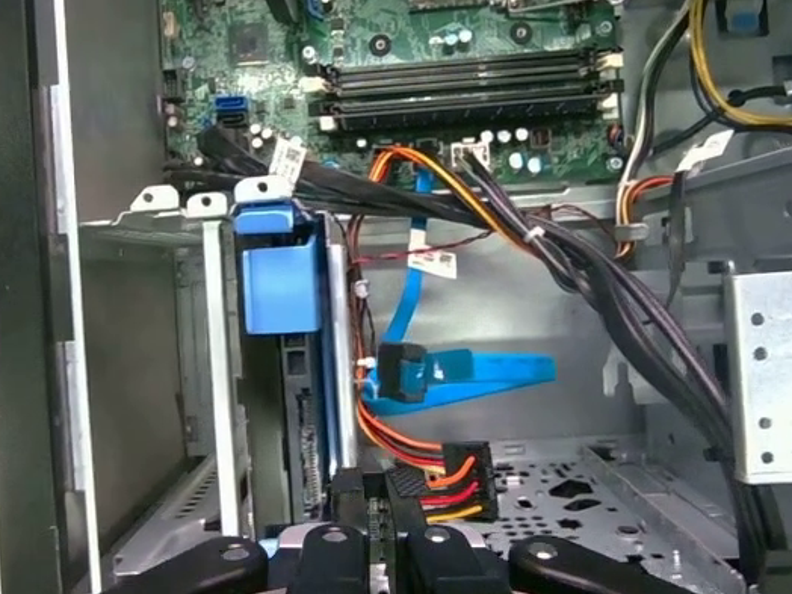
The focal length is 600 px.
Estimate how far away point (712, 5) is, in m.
0.319
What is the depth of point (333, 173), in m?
0.257
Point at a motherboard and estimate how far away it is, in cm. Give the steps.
Position in the image: (348, 26)
Endpoints: (163, 41), (615, 41)
Size in the image = 615 - 163 = 452 px
Actual size ≈ 24.2 cm
Depth = focal length · actual size / size in the image = 600 · 24.2 / 452 = 32.1 cm
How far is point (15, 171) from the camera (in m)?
0.171
